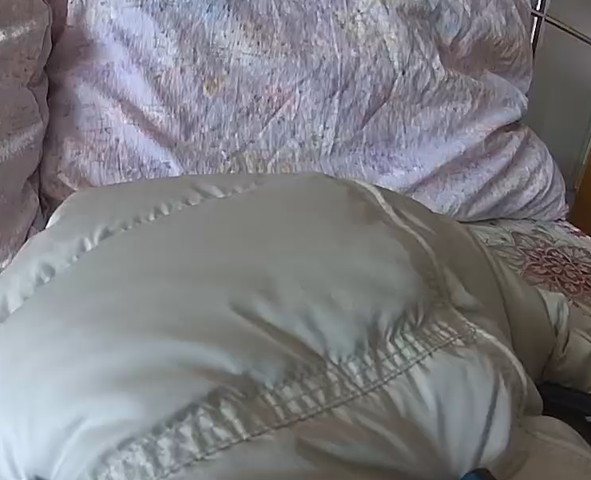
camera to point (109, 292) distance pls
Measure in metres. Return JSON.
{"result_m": 0.114}
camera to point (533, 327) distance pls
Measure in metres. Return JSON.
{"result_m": 0.184}
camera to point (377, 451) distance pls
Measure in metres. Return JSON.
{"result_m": 0.094}
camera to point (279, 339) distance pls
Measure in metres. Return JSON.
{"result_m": 0.104}
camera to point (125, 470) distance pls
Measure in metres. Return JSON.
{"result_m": 0.084}
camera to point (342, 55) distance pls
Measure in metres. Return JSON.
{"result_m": 0.383}
